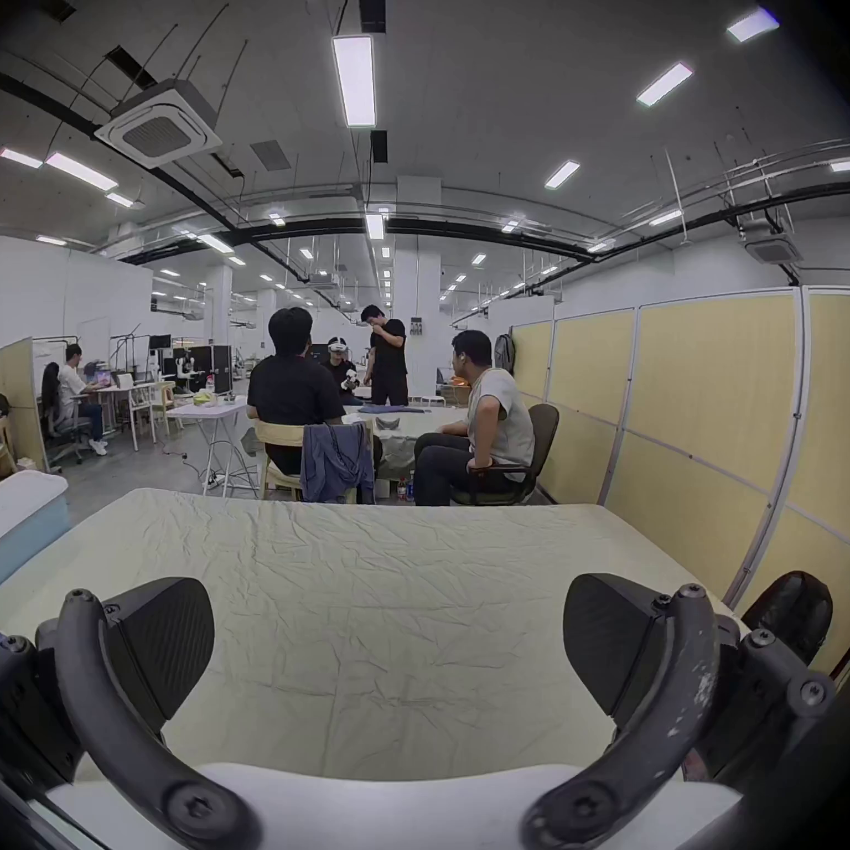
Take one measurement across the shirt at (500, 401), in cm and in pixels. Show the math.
True size ≈ 43.8 cm
Endpoints: (500, 369), (500, 462)
Apparent size = 462 − 369 = 93 px
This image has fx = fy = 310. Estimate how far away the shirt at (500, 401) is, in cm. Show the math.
Depth = focal length × true size / apparent size = 310 × 43.8 / 93 = 146.0 cm
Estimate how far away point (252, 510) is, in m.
1.020
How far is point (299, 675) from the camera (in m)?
0.431
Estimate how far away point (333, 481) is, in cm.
137.5
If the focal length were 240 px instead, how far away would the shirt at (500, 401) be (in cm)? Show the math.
Depth = focal length × true size / apparent size = 240 × 43.8 / 93 = 113.0 cm
